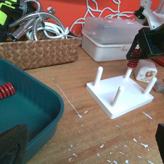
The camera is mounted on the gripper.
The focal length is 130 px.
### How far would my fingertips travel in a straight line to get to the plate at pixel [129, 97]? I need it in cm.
28.0 cm

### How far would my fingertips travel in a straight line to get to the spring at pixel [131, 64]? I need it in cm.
32.6 cm

